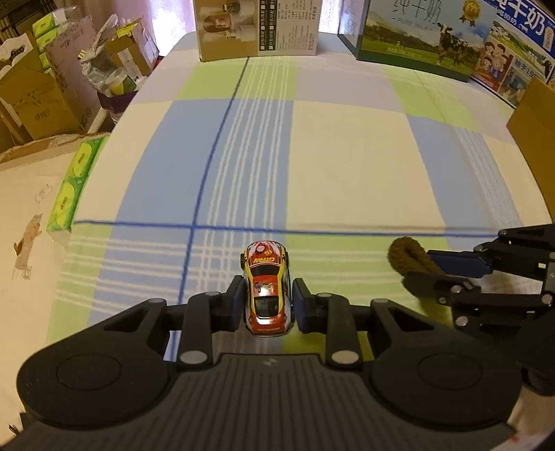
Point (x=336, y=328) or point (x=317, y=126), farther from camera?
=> Point (x=317, y=126).
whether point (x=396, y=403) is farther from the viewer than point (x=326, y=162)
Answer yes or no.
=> No.
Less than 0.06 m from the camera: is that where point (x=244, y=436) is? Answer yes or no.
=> Yes.
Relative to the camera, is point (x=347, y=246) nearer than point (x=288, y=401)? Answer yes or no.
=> No.
